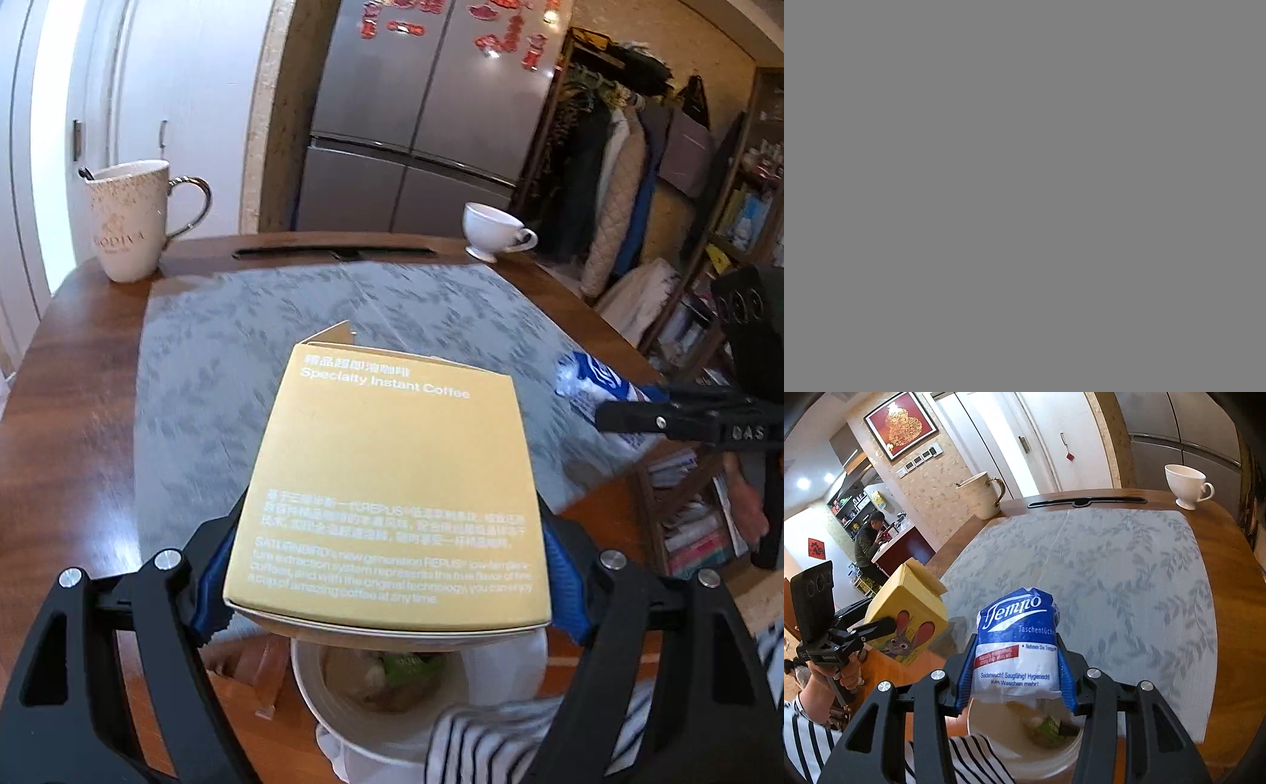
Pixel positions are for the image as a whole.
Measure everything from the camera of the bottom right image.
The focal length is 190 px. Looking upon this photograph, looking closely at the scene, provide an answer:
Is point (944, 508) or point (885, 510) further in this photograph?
point (885, 510)

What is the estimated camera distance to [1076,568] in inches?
8.64

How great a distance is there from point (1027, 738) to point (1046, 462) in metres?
1.98

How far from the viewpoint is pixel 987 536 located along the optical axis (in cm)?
37.6

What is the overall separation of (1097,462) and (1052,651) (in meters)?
1.50

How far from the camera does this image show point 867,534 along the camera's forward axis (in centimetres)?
154.1

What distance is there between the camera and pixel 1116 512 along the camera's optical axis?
0.844 ft

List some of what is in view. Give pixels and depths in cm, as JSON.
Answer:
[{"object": "blue-and-white tissue pack", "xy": [1018, 647], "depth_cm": 8.9}]

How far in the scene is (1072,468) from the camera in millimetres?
1297

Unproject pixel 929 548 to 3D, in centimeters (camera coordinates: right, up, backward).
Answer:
(-90.1, 49.1, -171.3)

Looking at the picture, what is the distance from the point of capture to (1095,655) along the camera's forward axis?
148 mm

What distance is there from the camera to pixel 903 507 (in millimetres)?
1328

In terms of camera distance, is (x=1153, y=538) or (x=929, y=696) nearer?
(x=929, y=696)

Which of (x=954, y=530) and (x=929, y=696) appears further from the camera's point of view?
(x=954, y=530)

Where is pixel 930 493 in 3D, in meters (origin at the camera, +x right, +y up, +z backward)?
(-0.786, 0.934, -1.360)

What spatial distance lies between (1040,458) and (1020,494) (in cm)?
46.5

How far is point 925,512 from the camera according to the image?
4.750ft

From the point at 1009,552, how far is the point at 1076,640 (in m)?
0.19
